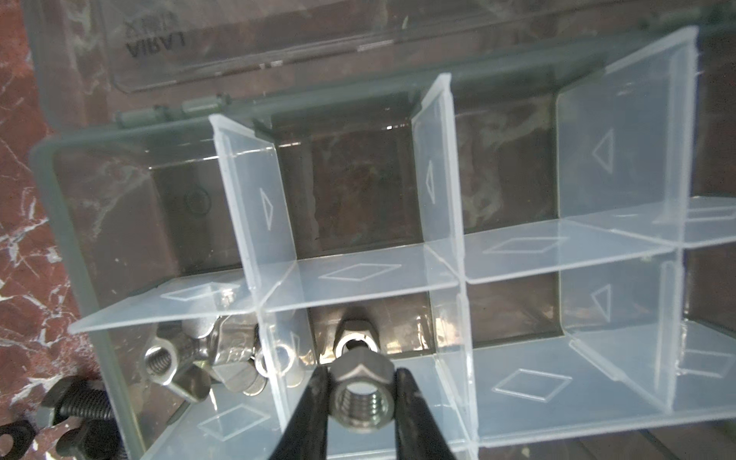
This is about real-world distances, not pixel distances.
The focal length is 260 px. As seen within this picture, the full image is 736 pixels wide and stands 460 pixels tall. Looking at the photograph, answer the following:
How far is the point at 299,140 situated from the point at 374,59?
5.4cm

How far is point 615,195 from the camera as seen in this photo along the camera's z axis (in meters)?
0.106

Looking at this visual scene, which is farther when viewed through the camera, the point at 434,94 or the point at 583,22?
the point at 583,22

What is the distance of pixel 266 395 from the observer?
14.1cm

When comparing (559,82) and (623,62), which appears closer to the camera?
(623,62)

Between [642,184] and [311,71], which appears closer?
[642,184]

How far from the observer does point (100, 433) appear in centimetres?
15.7

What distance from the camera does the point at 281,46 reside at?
0.130 metres

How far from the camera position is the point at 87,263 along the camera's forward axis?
0.105 m

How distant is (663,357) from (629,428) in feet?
0.091

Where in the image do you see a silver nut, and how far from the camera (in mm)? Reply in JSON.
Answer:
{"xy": [361, 402], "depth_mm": 88}

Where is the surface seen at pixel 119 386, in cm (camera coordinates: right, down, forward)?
(-10.3, 6.2, 11.0)

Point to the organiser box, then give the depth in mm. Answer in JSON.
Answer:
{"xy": [59, 207], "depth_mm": 99}

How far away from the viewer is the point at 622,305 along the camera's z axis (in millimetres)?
109

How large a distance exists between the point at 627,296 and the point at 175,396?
21.7 centimetres

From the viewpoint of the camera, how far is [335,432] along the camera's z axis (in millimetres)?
114

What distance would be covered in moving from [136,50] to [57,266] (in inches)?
4.96

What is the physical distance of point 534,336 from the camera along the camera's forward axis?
152 mm

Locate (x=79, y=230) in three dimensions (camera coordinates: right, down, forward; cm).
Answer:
(-11.2, 0.0, 10.3)
